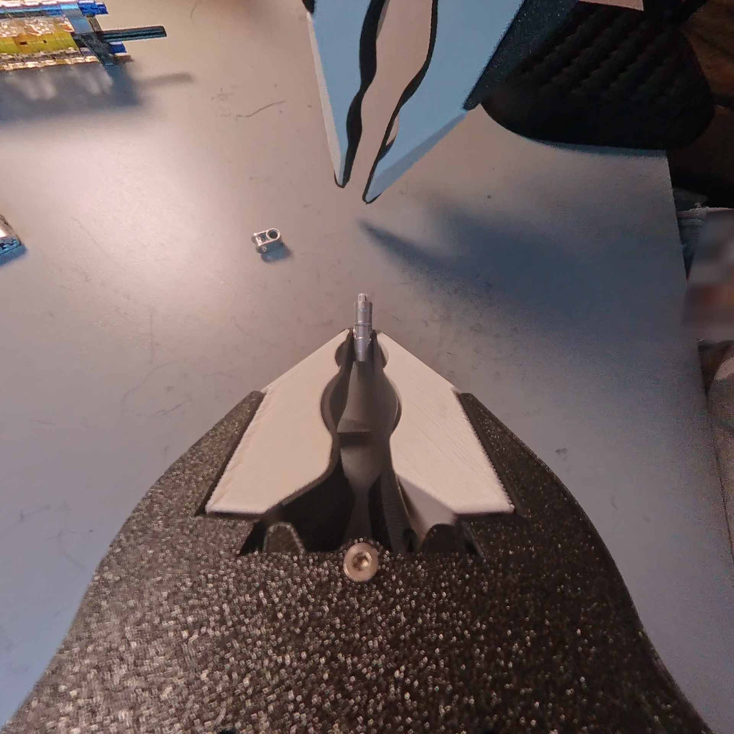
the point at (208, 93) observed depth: 19.7 cm
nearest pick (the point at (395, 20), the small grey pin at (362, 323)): The small grey pin at (362, 323)
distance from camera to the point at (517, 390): 16.7 cm
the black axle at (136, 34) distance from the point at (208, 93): 4.3 cm
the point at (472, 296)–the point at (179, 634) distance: 18.0 cm
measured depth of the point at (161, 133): 18.5 cm
